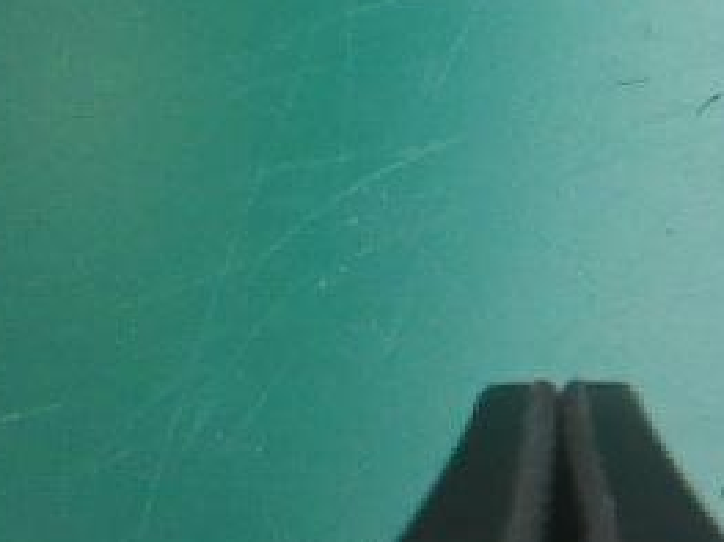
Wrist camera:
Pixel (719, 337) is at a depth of 26 cm.
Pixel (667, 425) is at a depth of 25 cm.
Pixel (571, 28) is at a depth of 30 cm.
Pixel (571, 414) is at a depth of 11 cm.
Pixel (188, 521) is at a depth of 27 cm.
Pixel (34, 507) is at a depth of 28 cm.
